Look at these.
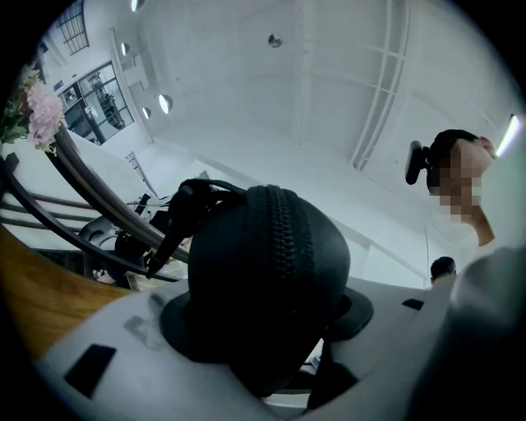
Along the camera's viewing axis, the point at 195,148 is 2.38 m out.
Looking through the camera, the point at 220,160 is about 2.02 m away.
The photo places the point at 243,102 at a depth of 2.21 m.
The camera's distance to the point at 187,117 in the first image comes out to 3.18 m.
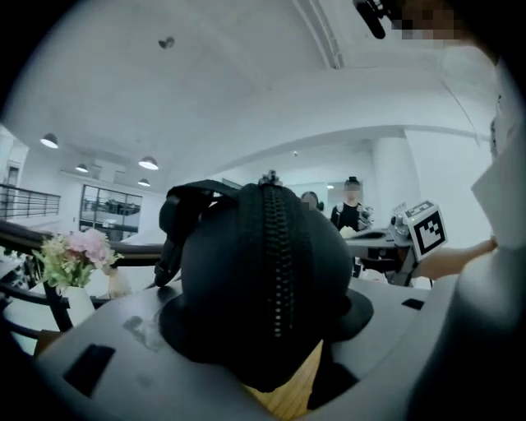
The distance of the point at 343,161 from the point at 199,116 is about 3.58 m.
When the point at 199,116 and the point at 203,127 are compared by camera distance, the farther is the point at 203,127.
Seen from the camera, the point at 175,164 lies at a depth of 3.81 m.
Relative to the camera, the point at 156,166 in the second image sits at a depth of 2.42 m.
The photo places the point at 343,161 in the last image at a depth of 2.63 m.
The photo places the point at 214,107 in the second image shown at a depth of 2.09 m.
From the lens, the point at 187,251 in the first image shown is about 0.63 m away.
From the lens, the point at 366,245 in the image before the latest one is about 1.19 m away.
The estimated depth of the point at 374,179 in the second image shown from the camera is 2.22 m.
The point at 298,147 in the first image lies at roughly 2.15 m from the camera.
